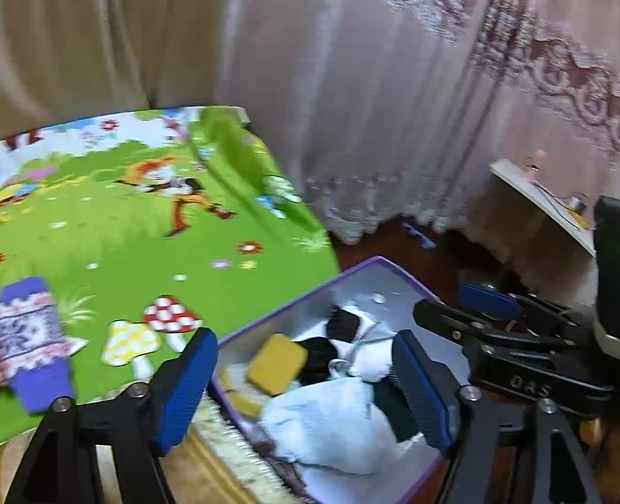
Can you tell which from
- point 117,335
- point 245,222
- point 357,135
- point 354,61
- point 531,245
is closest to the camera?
point 117,335

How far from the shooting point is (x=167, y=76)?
550 millimetres

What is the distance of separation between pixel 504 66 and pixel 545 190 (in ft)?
2.280

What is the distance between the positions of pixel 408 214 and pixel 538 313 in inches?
68.14

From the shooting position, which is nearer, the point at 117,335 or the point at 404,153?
the point at 117,335

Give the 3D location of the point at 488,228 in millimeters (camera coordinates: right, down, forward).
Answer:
(1176, -158, 1659)

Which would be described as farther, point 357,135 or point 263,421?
point 357,135

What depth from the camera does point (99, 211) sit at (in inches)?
14.45

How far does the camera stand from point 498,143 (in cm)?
132.4

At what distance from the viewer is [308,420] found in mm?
283

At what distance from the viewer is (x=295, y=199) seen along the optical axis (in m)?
0.467

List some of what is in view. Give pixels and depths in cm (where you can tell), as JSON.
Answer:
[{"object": "pale blue-white towel", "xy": [331, 423], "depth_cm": 28.9}, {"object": "blue-and-white knitted mitten", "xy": [31, 343]}, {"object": "green cartoon play mat", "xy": [119, 230], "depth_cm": 35.0}, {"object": "purple-rimmed box", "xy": [395, 270], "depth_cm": 43.7}, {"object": "cord", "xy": [337, 369]}]

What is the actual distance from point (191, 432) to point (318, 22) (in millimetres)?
814

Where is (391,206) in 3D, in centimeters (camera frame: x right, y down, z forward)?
(44.2, -24.7, 152.9)

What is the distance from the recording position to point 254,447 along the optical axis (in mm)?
193

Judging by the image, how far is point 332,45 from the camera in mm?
639

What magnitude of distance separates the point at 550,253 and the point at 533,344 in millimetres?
1874

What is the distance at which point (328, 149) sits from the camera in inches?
36.17
